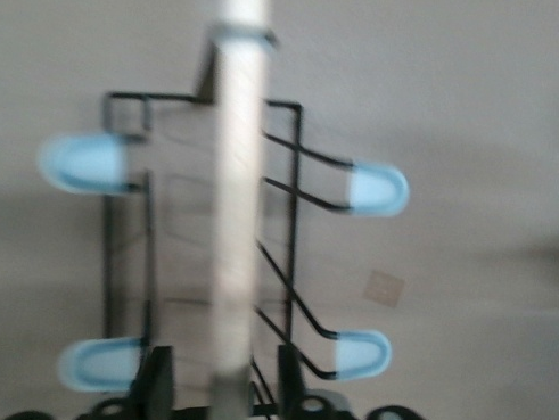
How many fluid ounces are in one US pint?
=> 16 fluid ounces
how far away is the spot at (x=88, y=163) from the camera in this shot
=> 7.4 inches
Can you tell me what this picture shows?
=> It is a blurry view of a black wire rack with light blue-tipped prongs, with a pale pole running down in front of it and dark gripper parts at the bottom edge.
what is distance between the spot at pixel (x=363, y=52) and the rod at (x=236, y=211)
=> 8.7 inches
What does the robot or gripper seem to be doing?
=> Possibly handling or approaching a wire rack
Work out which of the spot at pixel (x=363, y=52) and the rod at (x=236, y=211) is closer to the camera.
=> the rod at (x=236, y=211)
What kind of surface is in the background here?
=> The background is a plain, pale grey surface with a small brownish square mark on it.
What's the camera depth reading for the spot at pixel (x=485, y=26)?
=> 13.5 inches
